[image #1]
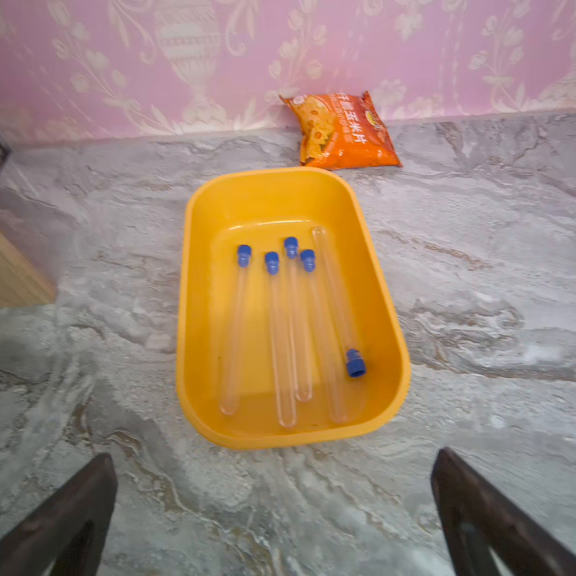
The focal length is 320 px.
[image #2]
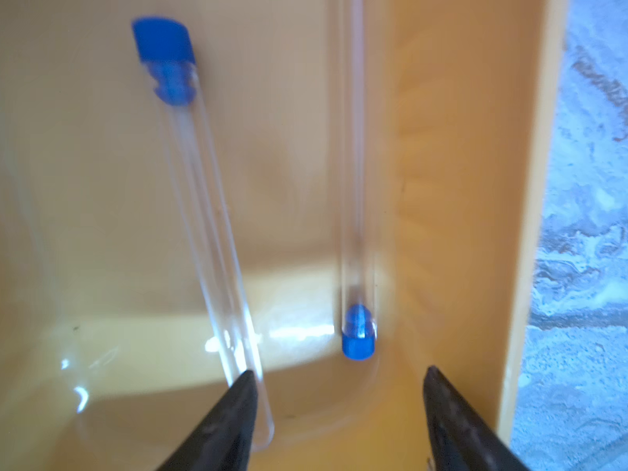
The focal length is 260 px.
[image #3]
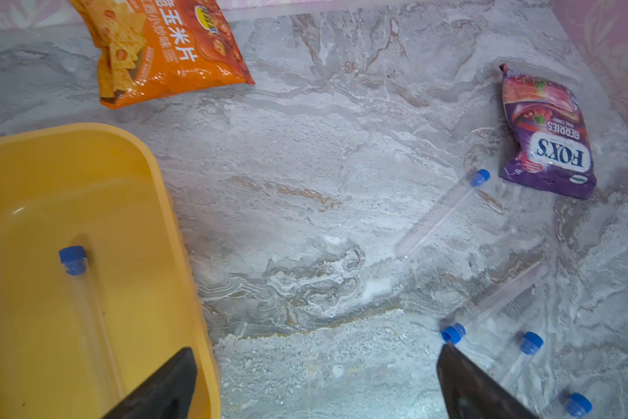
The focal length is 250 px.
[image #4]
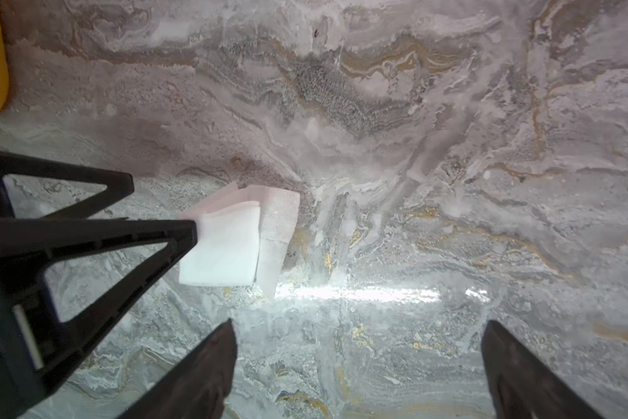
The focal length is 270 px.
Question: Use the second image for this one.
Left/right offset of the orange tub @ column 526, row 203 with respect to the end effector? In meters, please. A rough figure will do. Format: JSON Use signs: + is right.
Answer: {"right_m": 0.04}

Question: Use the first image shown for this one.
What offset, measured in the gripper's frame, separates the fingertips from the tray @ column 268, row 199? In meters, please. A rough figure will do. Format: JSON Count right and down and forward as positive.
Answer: {"right_m": -0.01, "down_m": 0.00, "forward_m": 0.30}

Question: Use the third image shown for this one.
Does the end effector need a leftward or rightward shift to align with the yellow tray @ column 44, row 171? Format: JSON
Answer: {"value": "left"}

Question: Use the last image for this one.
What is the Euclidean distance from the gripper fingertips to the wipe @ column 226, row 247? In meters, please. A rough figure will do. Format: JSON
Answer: {"value_m": 0.12}

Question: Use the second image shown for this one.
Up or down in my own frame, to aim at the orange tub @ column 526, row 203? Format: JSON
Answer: {"value": "up"}

